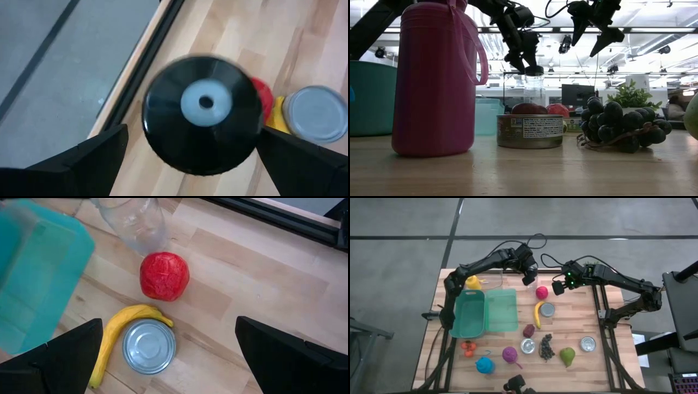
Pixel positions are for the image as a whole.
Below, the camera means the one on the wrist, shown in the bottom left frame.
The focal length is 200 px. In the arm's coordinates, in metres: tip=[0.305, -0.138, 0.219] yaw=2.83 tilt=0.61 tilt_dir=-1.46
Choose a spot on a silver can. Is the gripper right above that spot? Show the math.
Silver can: at (148, 346)
Going straight down, the gripper lands at: (200, 331)
Gap right in the image ≈ -0.079 m
Gap up in the image ≈ -0.023 m
Image right, in the arm's axes = (cos(yaw), sin(yaw)) = (cos(2.83), sin(2.83)) = (-0.952, 0.307)
Image up, in the arm's axes = (-sin(yaw), cos(yaw)) = (-0.307, -0.952)
Move = gap right × image right + gap up × image up = -0.079 × (-0.952, 0.307) + (-0.023) × (-0.307, -0.952) = (0.082, -0.002) m
Goal = tip + move = (0.305, -0.138) + (0.082, -0.002) = (0.387, -0.140) m
Distance to move = √(0.082² + (-0.002)²) = 0.082 m
Lined up (within 0.02 m)? 0.082 ≥ 0.02, so no
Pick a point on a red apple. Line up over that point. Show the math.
Red apple: at (164, 276)
Going straight down, the gripper lands at: (200, 331)
Gap right in the image ≈ -0.041 m
Gap up in the image ≈ 0.076 m
Image right, in the arm's axes = (cos(yaw), sin(yaw)) = (cos(2.83), sin(2.83)) = (-0.952, 0.307)
Image up, in the arm's axes = (-sin(yaw), cos(yaw)) = (-0.307, -0.952)
Move = gap right × image right + gap up × image up = -0.041 × (-0.952, 0.307) + 0.076 × (-0.307, -0.952) = (0.016, -0.085) m
Goal = tip + move = (0.305, -0.138) + (0.016, -0.085) = (0.321, -0.223) m
Distance to move = √(0.016² + (-0.085)²) = 0.086 m
Already lined up (within 0.02 m)? 0.086 ≥ 0.02, so no
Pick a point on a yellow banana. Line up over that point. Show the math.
Yellow banana: at (109, 332)
Going straight down, the gripper lands at: (200, 331)
Gap right in the image ≈ -0.144 m
Gap up in the image ≈ -0.001 m
Image right, in the arm's axes = (cos(yaw), sin(yaw)) = (cos(2.83), sin(2.83)) = (-0.952, 0.307)
Image up, in the arm's axes = (-sin(yaw), cos(yaw)) = (-0.307, -0.952)
Move = gap right × image right + gap up × image up = -0.144 × (-0.952, 0.307) + (-0.001) × (-0.307, -0.952) = (0.137, -0.043) m
Goal = tip + move = (0.305, -0.138) + (0.137, -0.043) = (0.442, -0.181) m
Distance to move = √(0.137² + (-0.043)²) = 0.144 m
Already lined up (within 0.02 m)? 0.144 ≥ 0.02, so no
